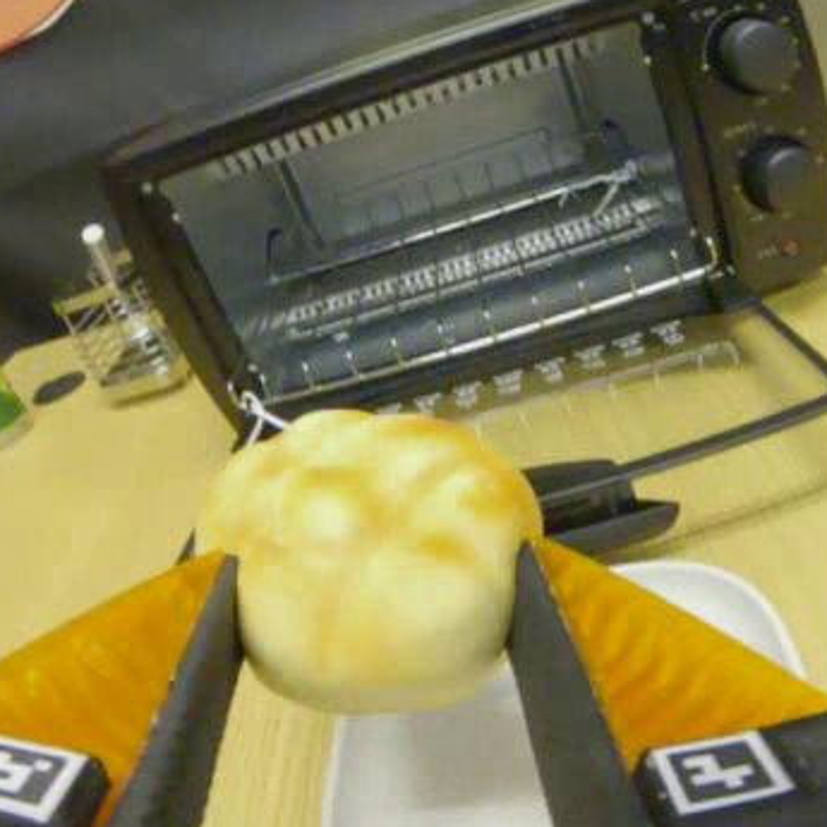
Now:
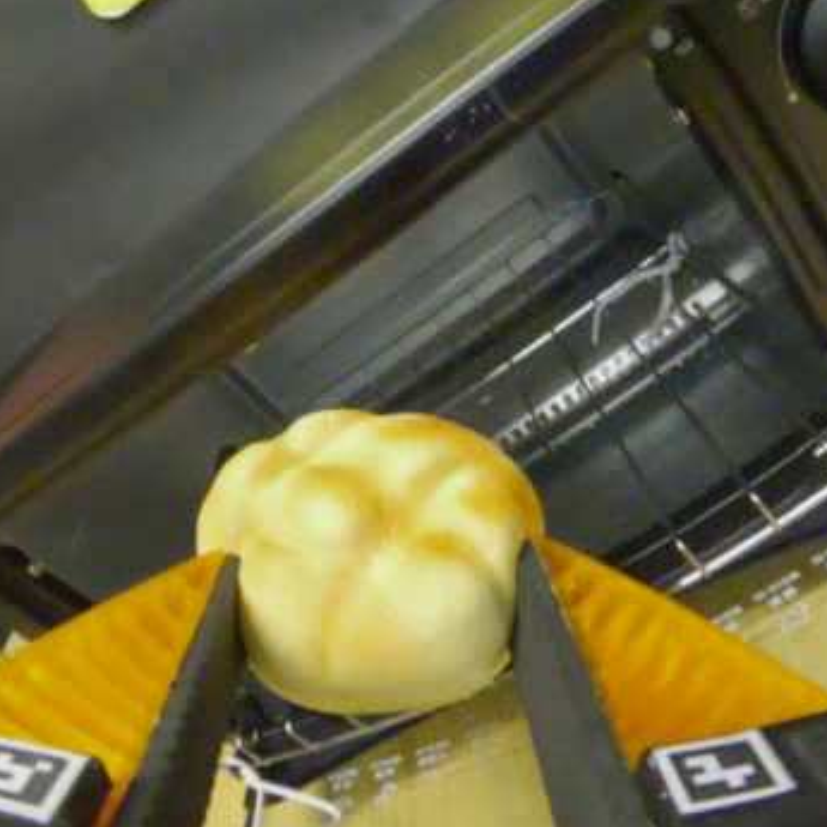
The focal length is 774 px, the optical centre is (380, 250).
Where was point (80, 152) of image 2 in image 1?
[213, 7]
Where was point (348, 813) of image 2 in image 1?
hidden
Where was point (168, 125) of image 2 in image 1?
[290, 9]
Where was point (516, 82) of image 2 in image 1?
[569, 18]
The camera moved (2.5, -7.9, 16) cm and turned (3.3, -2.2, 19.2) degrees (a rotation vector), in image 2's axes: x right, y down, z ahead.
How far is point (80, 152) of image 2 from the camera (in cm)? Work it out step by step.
In image 1: (213, 7)
Lens distortion: too large to triangulate
Depth by eye ≈ 57.2 cm
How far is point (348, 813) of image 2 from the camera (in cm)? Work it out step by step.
In image 1: hidden, so can't triangulate
Depth by eye ≈ 20.5 cm
